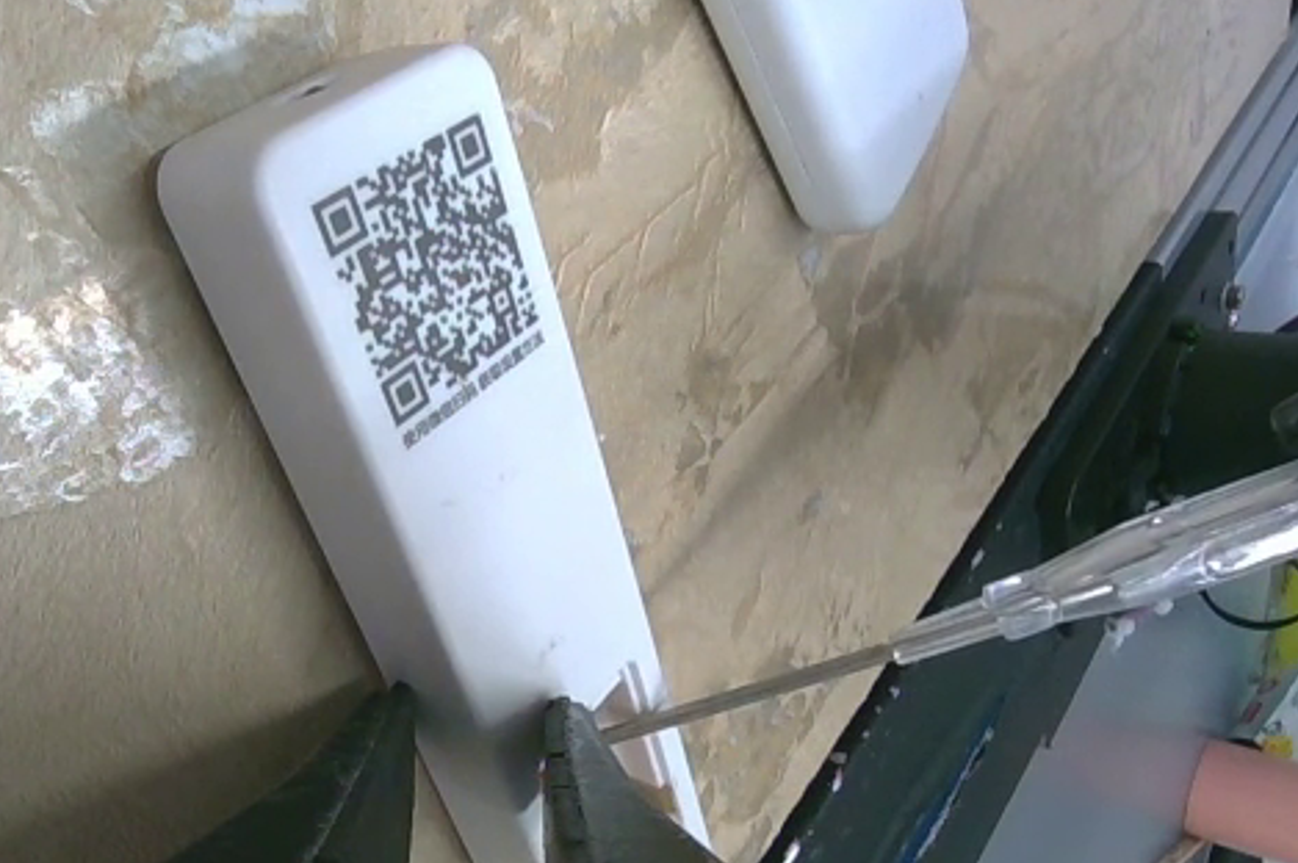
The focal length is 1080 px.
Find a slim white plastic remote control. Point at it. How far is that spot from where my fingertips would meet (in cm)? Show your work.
Where the fingertips would meet: pixel (475, 723), depth ≈ 14.8 cm
Slim white plastic remote control: pixel (355, 225), depth ≈ 10.7 cm
Ahead = object depth - fingertip depth = 10.7 - 14.8 = -4.1 cm
Right of the fingertips ≈ -1.0 cm
Down from the fingertips ≈ -5.6 cm
Total distance = sqrt(ahead^2 + right^2 + down^2) = sqrt((-4.1)^2 + (-1.0)^2 + (-5.6)^2) = 7.0 cm
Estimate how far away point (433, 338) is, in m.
0.118
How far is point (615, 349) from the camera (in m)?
0.176
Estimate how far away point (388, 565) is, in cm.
12.6
